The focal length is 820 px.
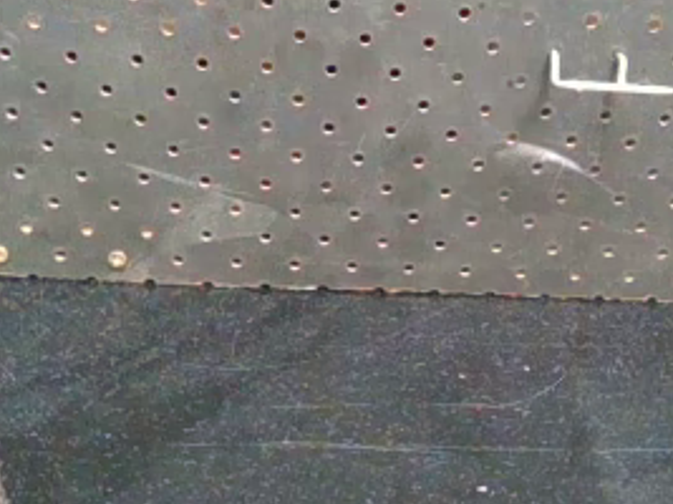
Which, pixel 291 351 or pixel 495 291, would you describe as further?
pixel 495 291

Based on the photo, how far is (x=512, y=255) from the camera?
1.210ft

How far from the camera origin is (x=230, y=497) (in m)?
0.283

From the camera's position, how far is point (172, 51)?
0.325 metres

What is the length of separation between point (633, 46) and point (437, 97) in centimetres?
8.2

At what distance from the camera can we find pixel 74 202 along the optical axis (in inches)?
14.11

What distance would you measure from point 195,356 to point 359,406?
0.233 feet

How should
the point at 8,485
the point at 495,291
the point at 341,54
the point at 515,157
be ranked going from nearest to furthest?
the point at 8,485
the point at 341,54
the point at 515,157
the point at 495,291

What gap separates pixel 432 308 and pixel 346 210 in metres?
0.059

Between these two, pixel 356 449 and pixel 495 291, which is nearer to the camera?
pixel 356 449

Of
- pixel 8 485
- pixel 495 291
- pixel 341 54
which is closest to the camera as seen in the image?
pixel 8 485

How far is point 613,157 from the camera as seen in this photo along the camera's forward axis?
1.132 feet

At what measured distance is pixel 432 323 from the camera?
36.1 centimetres

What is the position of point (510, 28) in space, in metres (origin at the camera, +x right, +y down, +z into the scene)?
(0.070, -0.089, 0.318)

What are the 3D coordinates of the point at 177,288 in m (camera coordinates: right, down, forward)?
(-0.071, 0.016, 0.375)

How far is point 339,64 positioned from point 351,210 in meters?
0.066

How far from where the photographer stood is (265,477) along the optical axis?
0.952 feet

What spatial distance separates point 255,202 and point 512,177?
0.368ft

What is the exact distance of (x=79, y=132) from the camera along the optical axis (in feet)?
1.124

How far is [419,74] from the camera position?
0.328m

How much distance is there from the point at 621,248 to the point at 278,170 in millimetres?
159

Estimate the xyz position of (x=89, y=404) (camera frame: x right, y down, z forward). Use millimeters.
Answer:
(-92, 57, 316)

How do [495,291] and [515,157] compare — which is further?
[495,291]
